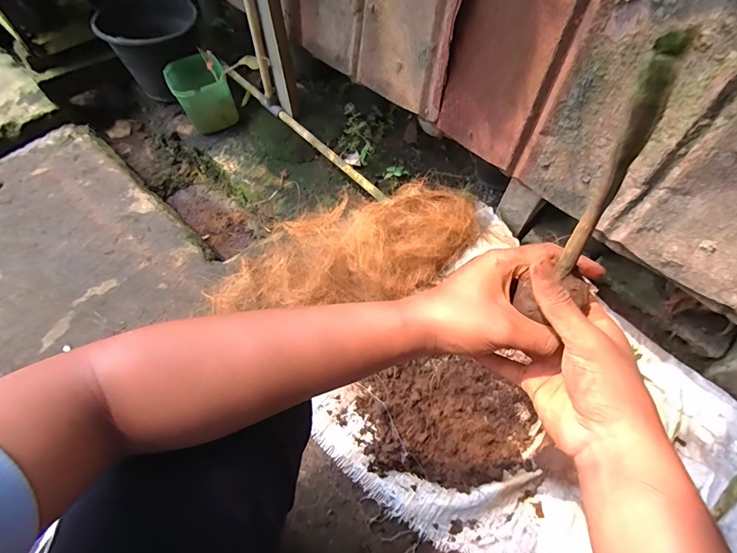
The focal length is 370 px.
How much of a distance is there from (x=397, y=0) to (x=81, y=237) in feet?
2.920

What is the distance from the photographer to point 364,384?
2.422 feet

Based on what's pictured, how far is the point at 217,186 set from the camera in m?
1.164

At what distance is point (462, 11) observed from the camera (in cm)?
57.3

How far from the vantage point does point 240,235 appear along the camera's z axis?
3.596ft

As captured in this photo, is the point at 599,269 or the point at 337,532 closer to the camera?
the point at 599,269

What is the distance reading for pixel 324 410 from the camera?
716mm

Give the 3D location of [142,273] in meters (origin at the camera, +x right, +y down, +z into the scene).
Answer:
(-0.533, -0.006, 0.872)

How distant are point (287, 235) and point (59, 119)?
0.963m

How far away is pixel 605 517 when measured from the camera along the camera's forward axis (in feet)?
0.738

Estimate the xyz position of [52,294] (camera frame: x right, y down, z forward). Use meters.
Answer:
(-0.743, 0.043, 0.871)

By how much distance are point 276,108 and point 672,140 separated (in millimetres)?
904

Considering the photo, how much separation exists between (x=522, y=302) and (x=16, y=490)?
0.339m

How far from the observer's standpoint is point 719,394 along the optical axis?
0.712 meters

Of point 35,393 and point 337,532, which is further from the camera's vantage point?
point 337,532

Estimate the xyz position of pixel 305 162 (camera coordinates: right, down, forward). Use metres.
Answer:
(-0.179, -0.320, 1.044)

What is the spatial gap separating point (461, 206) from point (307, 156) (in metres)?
0.487

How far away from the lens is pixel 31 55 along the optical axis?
1046 mm

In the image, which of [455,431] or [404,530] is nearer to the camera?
[404,530]

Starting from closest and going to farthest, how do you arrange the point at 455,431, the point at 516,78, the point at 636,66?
the point at 636,66 → the point at 516,78 → the point at 455,431

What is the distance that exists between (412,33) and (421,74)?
0.238 feet

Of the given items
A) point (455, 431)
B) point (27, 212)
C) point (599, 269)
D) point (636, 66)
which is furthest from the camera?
point (27, 212)

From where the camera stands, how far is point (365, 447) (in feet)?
2.245
